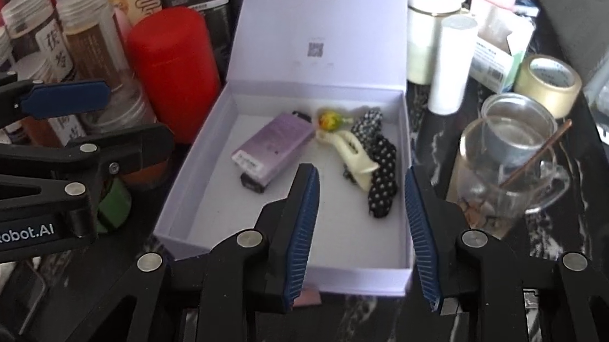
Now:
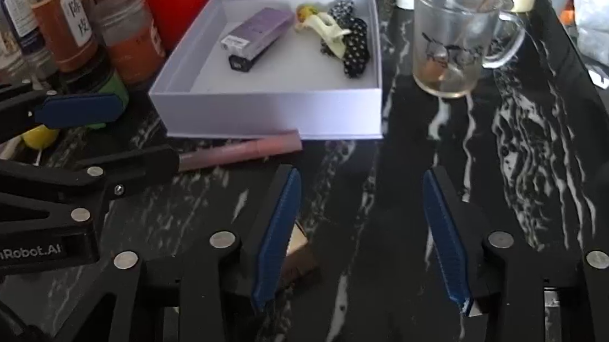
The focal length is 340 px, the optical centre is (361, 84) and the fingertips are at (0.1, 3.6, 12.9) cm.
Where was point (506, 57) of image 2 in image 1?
[546, 204]
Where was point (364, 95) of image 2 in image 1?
[393, 273]
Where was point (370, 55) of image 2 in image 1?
[398, 188]
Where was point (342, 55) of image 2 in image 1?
[367, 191]
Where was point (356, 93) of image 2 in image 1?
[384, 271]
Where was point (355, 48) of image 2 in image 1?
[383, 185]
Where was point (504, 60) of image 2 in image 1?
[543, 206]
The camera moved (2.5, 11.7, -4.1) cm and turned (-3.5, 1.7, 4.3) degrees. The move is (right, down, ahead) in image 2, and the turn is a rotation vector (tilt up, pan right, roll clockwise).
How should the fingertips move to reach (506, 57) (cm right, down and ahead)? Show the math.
Match in image 1: (546, 204)
Lens distortion: too large to triangulate
Depth by eye: about 33.8 cm
Right of the camera: about 15.5 cm
Down from the camera: about -2.9 cm
Offset = (right, down, depth) - fingertips = (15.5, -2.9, 33.8) - (0.1, 3.6, 12.9) = (15.4, -6.5, 20.9) cm
If I closed now, would that point be between the fingertips? no
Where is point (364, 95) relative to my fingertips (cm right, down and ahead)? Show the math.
Match in image 1: (393, 273)
Lens distortion: too large to triangulate
Depth by eye: about 27.6 cm
Right of the camera = (x - centre x) * depth / focal length = (364 - 361) * 27.6 / 340 = 0.2 cm
Down from the camera = (y - centre y) * depth / focal length = (95 - 84) * 27.6 / 340 = 0.9 cm
Offset = (right, down, depth) - fingertips = (0.2, 0.9, 27.6) - (0.1, 3.6, 12.9) = (0.1, -2.7, 14.7) cm
If I closed now, would that point be between the fingertips? no
